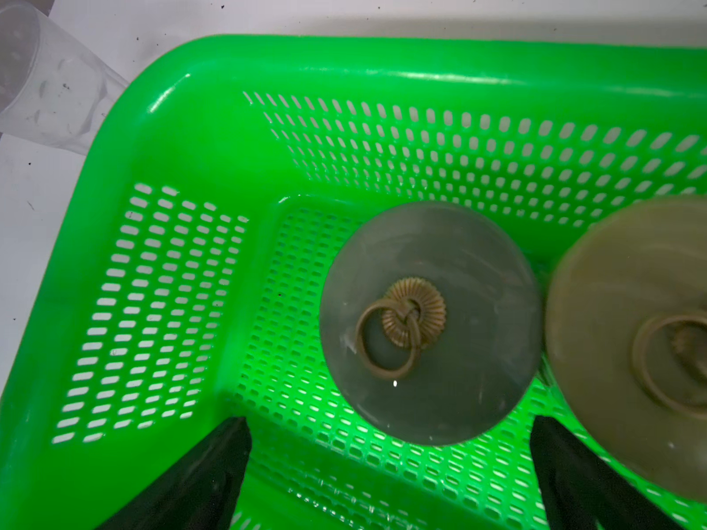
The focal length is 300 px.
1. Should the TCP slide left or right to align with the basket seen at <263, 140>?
left
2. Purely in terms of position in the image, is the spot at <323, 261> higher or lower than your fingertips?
higher
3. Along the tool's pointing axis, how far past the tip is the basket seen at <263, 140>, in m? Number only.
0.124
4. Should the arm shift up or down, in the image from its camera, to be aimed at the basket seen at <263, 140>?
up
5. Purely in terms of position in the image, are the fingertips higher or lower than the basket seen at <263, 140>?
lower
